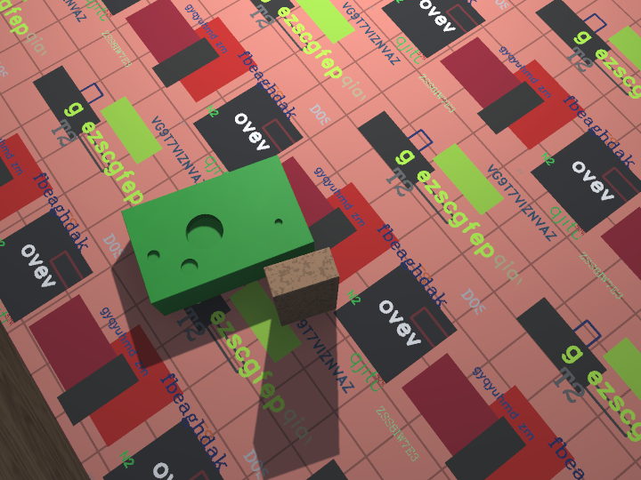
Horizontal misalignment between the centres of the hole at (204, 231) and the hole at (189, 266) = 4.1 centimetres
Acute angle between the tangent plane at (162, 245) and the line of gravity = 90 deg
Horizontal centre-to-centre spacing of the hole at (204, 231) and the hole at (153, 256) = 5.8 centimetres
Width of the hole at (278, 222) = 0.8 centimetres
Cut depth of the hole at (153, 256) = 0.4 centimetres
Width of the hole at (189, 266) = 1.8 centimetres
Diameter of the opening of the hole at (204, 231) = 4.0 centimetres
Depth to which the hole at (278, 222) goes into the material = 0.4 centimetres
